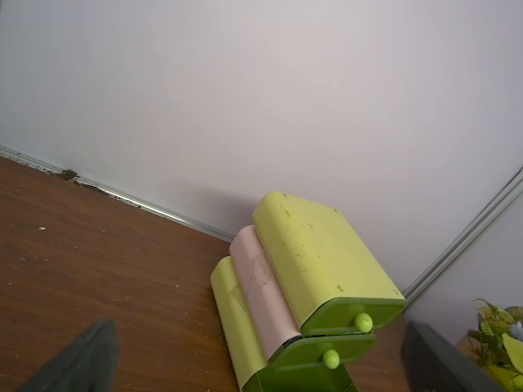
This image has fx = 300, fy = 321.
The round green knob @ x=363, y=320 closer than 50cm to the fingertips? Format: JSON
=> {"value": true}
